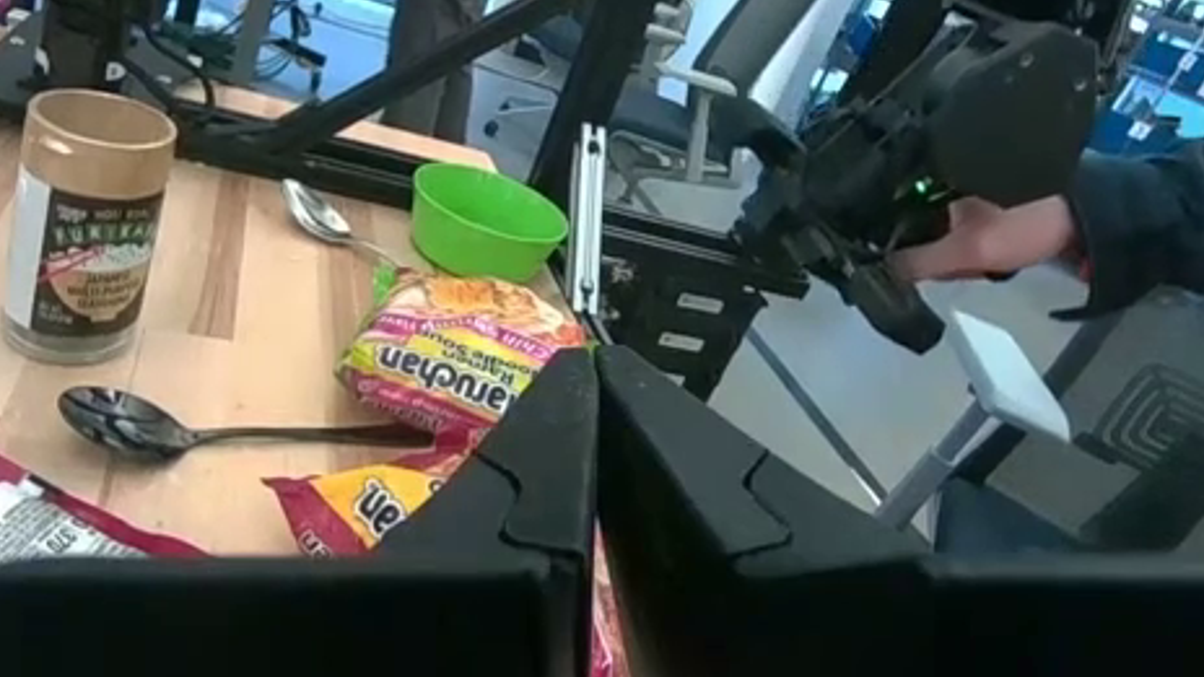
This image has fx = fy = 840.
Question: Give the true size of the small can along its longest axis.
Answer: That's around 12.1 cm.

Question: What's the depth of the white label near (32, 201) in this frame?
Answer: Close to 34.6 cm.

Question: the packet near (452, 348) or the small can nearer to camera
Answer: Looks like the small can.

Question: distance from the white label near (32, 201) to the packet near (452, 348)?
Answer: Around 19.7 cm.

